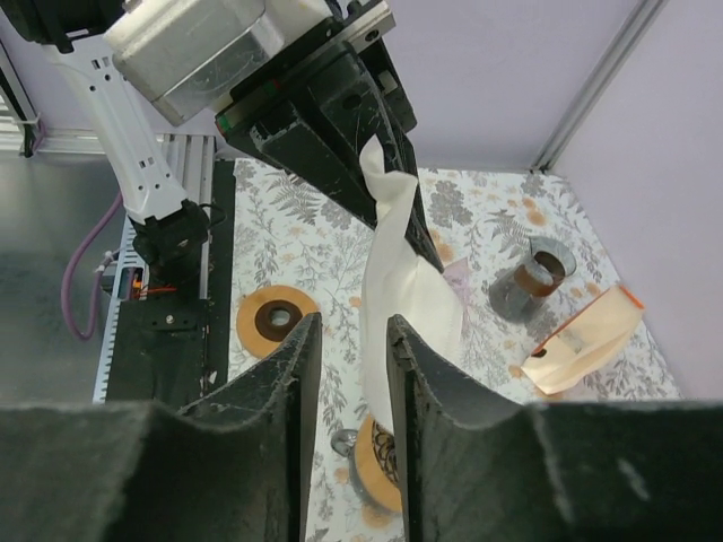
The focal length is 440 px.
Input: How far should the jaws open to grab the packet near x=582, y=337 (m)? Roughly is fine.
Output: 0.07 m
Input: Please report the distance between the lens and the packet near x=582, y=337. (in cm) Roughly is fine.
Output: 62 cm
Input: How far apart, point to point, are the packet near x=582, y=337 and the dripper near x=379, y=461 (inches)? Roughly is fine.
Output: 15 in
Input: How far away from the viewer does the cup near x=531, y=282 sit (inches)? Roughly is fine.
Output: 26 in
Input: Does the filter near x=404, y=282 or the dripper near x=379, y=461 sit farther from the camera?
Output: the dripper
